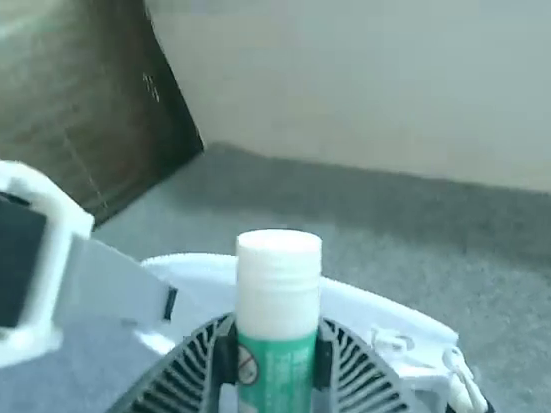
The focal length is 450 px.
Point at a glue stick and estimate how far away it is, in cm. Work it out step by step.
Pixel: (279, 260)
Edges: (238, 354), (313, 355)
Size in pixels = sqrt((313 - 238)**2 + (355 - 354)**2) = 75 px
Real size ~ 1.8 cm
Depth = focal length * real size / size in pixels = 450 * 1.8 / 75 = 10.8 cm
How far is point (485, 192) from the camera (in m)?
0.47
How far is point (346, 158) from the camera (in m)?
0.59
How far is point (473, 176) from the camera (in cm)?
48.9
